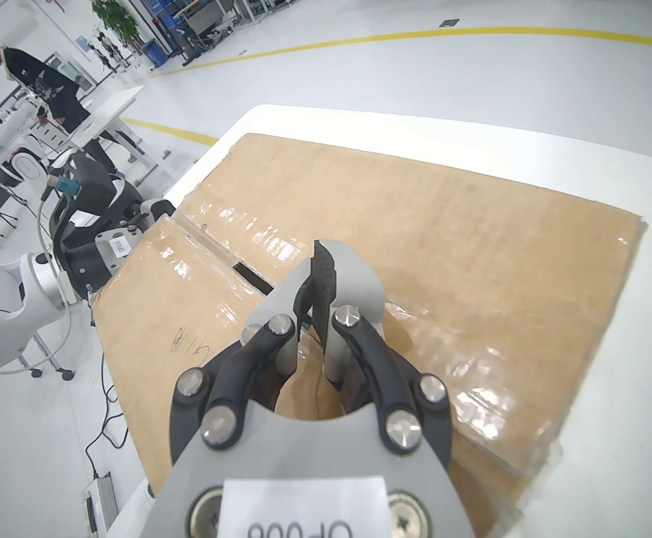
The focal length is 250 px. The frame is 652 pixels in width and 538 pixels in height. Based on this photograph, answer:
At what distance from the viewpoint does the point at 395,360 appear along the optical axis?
0.236ft

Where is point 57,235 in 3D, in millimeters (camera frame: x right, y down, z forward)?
(-271, -25, 238)

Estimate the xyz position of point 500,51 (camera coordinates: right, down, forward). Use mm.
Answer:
(1080, -1230, 1307)

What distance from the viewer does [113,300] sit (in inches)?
8.30

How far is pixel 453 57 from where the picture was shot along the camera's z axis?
1.437m

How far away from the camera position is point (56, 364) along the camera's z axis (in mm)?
1448

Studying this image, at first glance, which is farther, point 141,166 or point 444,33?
point 141,166

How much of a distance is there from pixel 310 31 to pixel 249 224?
338.5 centimetres

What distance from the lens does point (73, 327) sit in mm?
1643

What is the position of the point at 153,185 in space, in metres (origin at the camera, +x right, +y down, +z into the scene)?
(-1.361, -0.605, 1.968)

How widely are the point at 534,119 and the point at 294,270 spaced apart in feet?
4.869

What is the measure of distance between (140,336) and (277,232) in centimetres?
12.7

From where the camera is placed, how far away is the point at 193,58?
397.7 cm

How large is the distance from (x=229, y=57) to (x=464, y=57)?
10.152ft

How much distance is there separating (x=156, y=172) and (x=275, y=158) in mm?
2366

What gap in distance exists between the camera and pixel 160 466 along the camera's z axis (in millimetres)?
125

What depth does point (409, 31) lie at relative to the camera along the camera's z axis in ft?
5.828

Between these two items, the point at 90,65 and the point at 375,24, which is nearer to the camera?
the point at 375,24

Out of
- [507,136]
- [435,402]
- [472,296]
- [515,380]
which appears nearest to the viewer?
[435,402]

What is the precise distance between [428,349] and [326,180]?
12.9 cm

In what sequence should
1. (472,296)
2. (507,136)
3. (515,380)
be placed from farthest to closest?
(507,136)
(472,296)
(515,380)

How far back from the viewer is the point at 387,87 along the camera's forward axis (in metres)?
1.536
